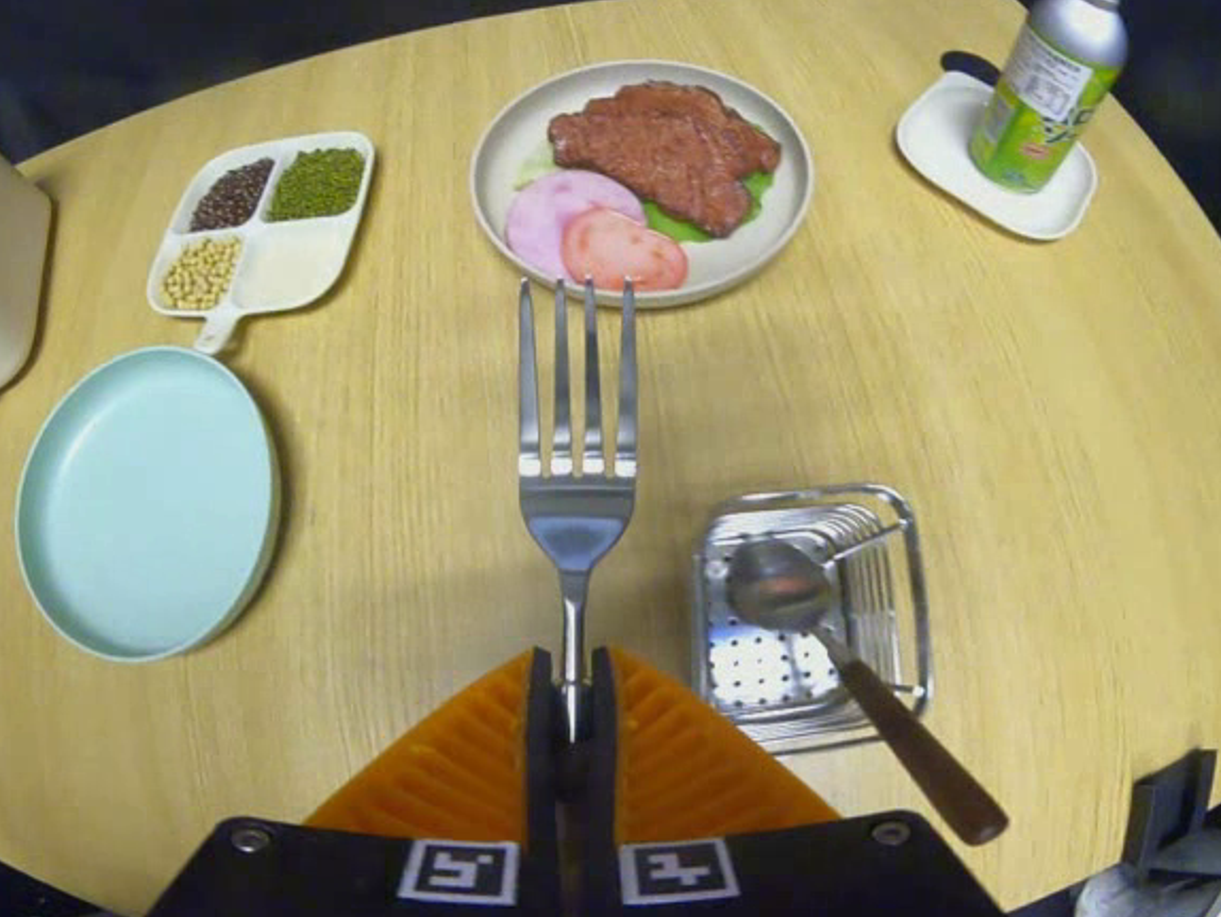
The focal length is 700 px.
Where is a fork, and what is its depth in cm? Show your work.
Position in the image: (569, 488)
Endpoints: (522, 511), (630, 510)
Span in pixels = √((630 - 522)² + (511 - 510)²) = 108 px
Real span ≈ 2.5 cm
Distance = focal length × real span / span in pixels = 700 × 2.5 / 108 = 16.2 cm
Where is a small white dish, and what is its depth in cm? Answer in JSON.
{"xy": [1041, 215], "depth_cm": 37.6}
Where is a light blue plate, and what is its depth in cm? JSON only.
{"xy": [154, 471], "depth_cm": 36.1}
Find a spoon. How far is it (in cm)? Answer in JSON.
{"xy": [777, 584], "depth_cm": 26.2}
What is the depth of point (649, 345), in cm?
36.6
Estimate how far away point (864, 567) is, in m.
0.29
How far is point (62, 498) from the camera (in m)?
0.35
